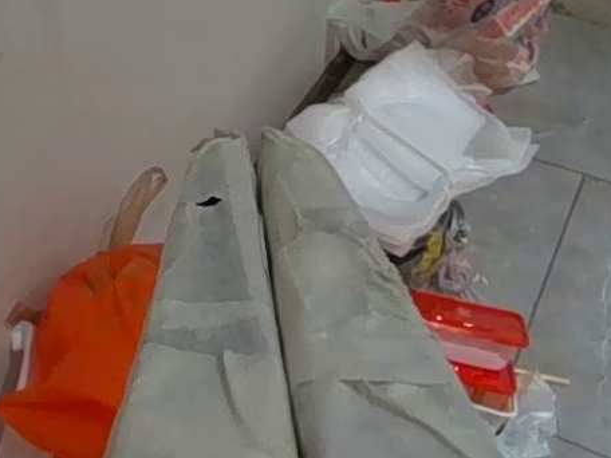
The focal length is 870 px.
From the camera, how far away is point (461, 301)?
39.27 inches

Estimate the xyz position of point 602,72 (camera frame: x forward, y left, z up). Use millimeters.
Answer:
(1385, -439, 236)

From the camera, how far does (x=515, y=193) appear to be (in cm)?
118.5

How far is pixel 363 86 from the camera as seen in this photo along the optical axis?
1077mm

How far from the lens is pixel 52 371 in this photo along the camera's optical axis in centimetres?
61.5

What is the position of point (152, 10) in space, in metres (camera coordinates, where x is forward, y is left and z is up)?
(0.732, 0.133, 0.188)

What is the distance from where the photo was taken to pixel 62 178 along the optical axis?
2.265 ft

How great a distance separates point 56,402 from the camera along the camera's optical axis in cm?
58.0

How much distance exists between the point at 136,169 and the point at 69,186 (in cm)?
11.5

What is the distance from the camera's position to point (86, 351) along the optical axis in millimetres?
596

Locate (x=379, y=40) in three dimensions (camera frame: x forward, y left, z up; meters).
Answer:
(1.216, -0.097, 0.258)

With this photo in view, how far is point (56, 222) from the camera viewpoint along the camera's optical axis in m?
0.705

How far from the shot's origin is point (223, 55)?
2.980 ft
